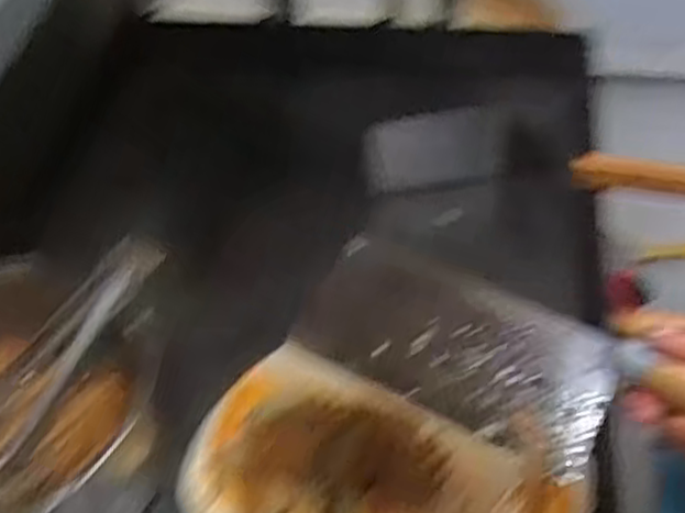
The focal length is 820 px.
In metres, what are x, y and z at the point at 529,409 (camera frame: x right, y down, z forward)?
(0.090, 0.074, 0.391)

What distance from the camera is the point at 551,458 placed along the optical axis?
1.242 ft

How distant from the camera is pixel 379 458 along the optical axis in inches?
20.49

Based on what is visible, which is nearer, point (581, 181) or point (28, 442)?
point (28, 442)

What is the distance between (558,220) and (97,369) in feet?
1.475

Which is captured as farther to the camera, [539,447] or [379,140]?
[379,140]

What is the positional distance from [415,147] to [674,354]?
14.86 inches

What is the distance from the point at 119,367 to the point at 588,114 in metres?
0.642

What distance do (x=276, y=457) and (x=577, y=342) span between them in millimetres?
220

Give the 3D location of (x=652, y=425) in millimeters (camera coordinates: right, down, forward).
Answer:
(147, 80, 382)

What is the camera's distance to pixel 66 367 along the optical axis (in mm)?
528

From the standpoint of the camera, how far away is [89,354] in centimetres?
53.3

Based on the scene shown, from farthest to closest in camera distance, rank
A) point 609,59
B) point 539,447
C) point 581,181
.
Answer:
point 609,59 > point 581,181 > point 539,447

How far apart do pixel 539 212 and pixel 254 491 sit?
39.4 cm

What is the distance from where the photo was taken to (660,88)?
0.936 metres

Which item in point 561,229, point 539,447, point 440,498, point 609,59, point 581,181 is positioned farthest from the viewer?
point 609,59

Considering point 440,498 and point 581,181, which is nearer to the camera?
point 440,498

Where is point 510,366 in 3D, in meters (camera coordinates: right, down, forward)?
(0.083, 0.055, 0.402)

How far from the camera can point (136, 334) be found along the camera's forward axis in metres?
0.545

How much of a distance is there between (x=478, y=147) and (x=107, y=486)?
41.7 cm

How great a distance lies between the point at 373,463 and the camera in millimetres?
521

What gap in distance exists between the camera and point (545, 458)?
0.378 m

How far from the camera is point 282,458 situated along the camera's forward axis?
526mm
